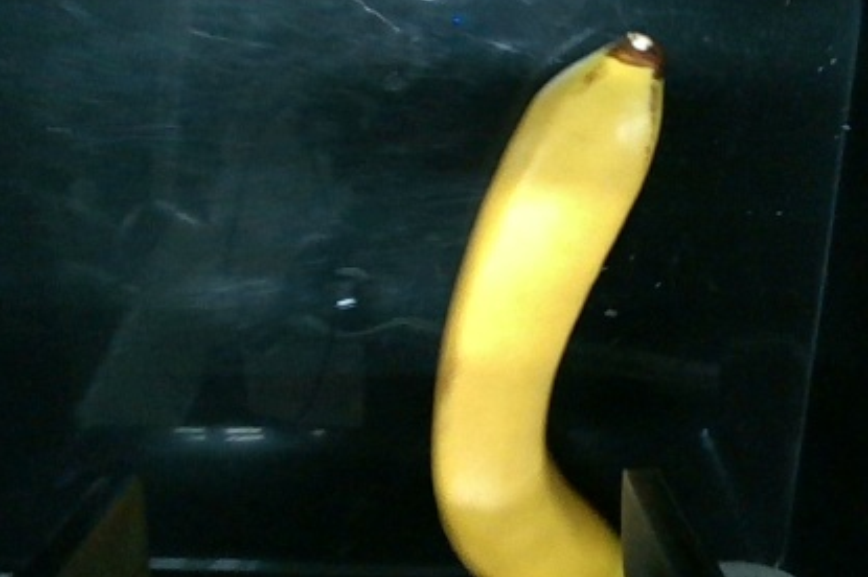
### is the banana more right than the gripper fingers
yes

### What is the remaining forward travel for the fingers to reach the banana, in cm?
5.9cm

